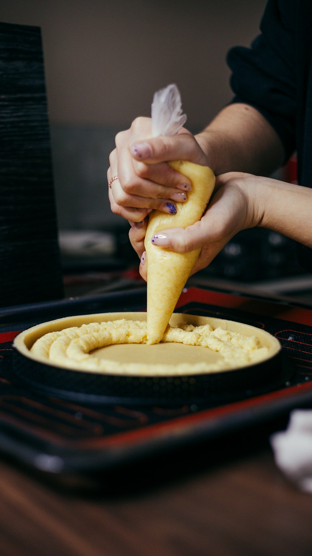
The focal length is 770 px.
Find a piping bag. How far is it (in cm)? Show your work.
Location: (186, 213)
Edges: (158, 342), (175, 87)
Size in pixels = sqrt((175 - 158)^2 + (342 - 87)^2) = 256 px
True size: about 25.1 cm
Distance = focal length * true size / size in pixels = 770 * 25.1 / 256 = 75.5 cm
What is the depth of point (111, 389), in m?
0.617
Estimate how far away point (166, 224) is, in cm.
75.5
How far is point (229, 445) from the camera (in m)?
0.574
